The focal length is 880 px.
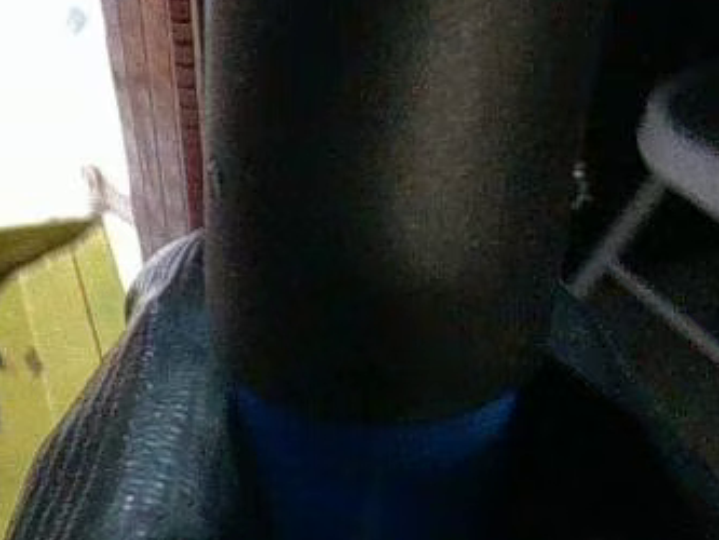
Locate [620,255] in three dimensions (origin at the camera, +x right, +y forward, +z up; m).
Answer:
(0.246, 0.876, 0.015)

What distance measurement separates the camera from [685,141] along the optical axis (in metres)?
0.670

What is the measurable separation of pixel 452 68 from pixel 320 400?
2.3cm

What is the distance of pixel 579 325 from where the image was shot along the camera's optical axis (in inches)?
2.76

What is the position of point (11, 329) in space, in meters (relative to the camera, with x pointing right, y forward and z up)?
(-0.274, 0.677, -0.047)

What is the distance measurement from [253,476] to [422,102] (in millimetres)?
28

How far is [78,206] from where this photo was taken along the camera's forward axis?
1150 mm

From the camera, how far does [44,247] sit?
0.687 meters

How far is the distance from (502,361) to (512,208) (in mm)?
11

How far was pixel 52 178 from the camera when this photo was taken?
3.903 ft

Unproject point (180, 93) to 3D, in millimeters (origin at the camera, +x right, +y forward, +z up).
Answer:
(-134, 646, 132)

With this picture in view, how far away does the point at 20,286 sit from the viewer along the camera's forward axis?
0.686m

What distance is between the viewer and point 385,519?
2.51 inches

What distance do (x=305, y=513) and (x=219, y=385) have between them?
11 mm

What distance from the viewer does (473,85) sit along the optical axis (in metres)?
0.054

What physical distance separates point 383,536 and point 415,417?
0.010 metres

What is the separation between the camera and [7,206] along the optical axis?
3.768 feet
